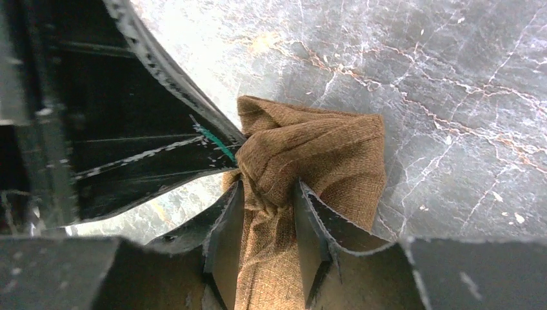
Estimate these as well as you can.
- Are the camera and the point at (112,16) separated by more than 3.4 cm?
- Yep.
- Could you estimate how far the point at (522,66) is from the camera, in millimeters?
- 114 mm.
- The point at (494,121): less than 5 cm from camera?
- Nope.
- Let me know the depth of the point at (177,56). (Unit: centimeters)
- 24.4 cm.
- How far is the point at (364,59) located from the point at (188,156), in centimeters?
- 10.6 cm.
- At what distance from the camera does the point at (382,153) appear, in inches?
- 5.5 in.
